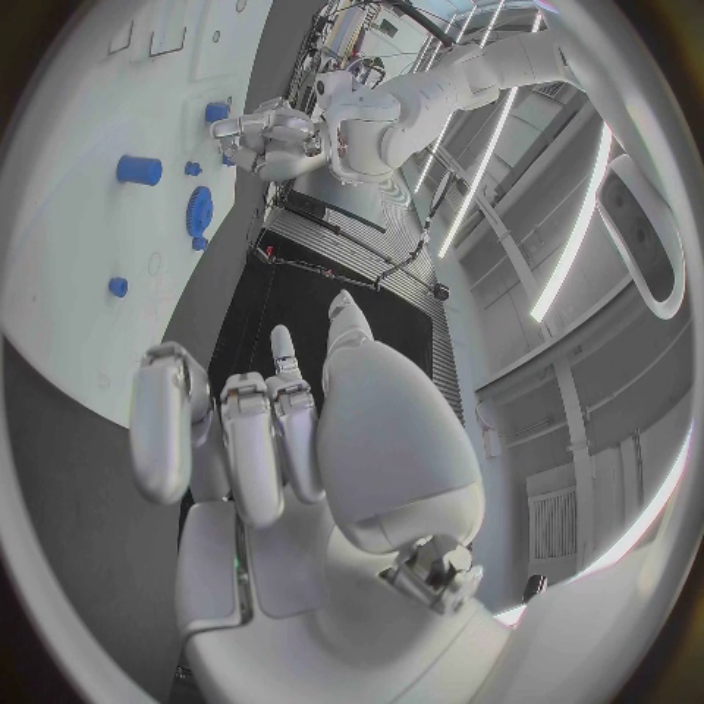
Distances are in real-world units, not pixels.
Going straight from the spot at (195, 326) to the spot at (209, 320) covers 0.08m.
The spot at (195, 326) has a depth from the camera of 0.34m.
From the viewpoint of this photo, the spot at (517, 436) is 1.62m away.
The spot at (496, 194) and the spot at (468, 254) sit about 1.07m from each other.
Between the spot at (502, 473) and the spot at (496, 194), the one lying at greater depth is the spot at (496, 194).
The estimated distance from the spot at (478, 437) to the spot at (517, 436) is 0.64m.
